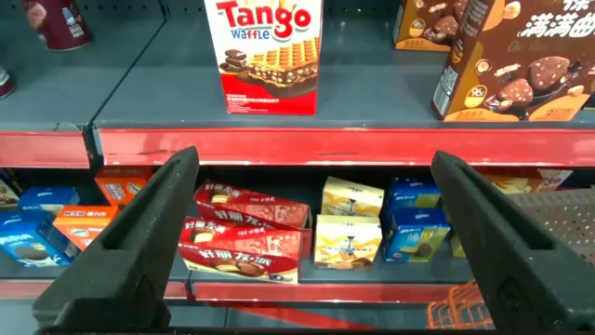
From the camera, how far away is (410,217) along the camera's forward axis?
648mm

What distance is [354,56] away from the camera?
18.28 inches

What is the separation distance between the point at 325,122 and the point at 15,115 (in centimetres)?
36.9

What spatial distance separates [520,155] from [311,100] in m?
0.26

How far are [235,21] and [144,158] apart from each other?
0.20 meters

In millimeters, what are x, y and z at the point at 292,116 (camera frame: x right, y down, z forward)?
(-1, -58, 358)

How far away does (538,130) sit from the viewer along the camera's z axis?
1.134 ft

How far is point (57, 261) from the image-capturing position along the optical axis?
2.170 feet

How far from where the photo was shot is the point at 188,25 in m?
0.54

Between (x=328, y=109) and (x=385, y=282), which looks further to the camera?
(x=385, y=282)

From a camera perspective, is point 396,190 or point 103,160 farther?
point 396,190

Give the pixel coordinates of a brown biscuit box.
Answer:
(507,56)

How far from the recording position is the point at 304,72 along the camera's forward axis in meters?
0.33

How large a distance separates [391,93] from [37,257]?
773 millimetres

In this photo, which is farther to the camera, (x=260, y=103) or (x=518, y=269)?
(x=260, y=103)

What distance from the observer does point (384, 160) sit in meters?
0.37

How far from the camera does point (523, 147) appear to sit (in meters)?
0.35

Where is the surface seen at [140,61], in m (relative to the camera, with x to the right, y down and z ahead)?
(-0.225, -0.154, 0.450)
